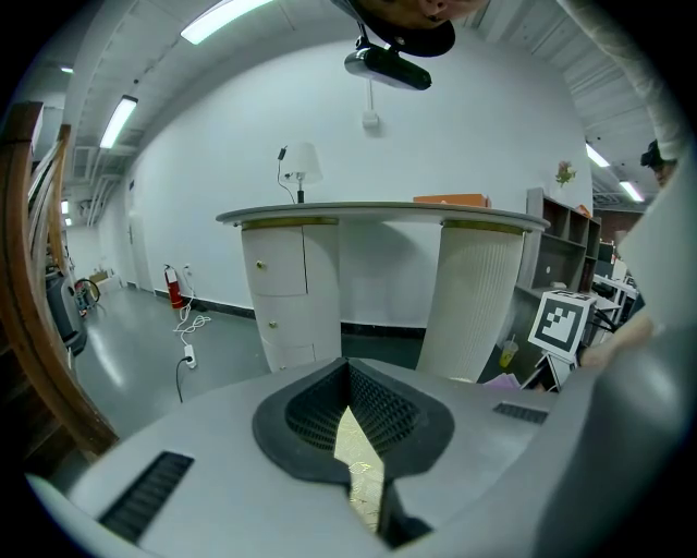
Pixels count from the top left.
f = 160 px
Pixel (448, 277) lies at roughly 489 millimeters from the camera.
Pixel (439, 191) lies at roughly 769 millimeters from the camera.
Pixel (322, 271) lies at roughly 569 millimeters from the camera.
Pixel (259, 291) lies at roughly 525 millimeters from the camera.
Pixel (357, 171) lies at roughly 806 millimeters from the camera.
